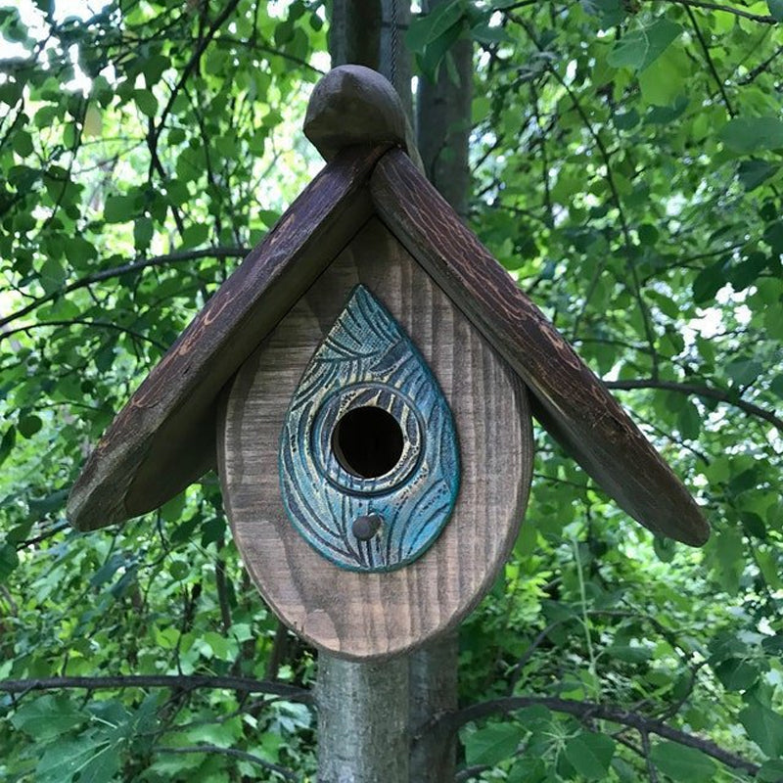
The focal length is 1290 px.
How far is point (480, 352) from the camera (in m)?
0.587
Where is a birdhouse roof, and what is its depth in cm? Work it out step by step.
Pixel: (284, 278)
Opposite edges: (181, 337), (577, 356)
Size in the image = sqrt((577 - 181)^2 + (356 - 337)^2) = 396 px
Actual size ≈ 17.0 cm
Distance from the camera = focal length * actual size / size in the image = 1290 * 17.0 / 396 = 55.4 cm
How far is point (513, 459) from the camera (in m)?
0.579
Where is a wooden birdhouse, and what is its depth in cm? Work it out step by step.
Pixel: (372, 404)
Opposite edges: (313, 96), (445, 629)
Size in the image = sqrt((445 - 313)^2 + (629 - 96)^2) = 549 px
Actual size ≈ 25.0 cm
Distance from the camera = focal length * actual size / size in the image = 1290 * 25.0 / 549 = 58.7 cm
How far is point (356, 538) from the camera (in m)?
0.589
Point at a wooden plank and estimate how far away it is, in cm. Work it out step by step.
Pixel: (483, 461)
Opposite edges: (368, 655), (389, 235)
Size in the image = sqrt((389 - 368)^2 + (655 - 235)^2) = 421 px
Actual size ≈ 19.3 cm
Distance from the camera = focal length * actual size / size in the image = 1290 * 19.3 / 421 = 59.1 cm
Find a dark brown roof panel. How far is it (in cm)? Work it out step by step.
Pixel: (534, 355)
Opposite edges: (379, 161), (696, 543)
Size in the image = sqrt((696 - 379)^2 + (543 - 161)^2) = 496 px
Actual size ≈ 20.8 cm
Distance from the camera = focal length * actual size / size in the image = 1290 * 20.8 / 496 = 54.1 cm
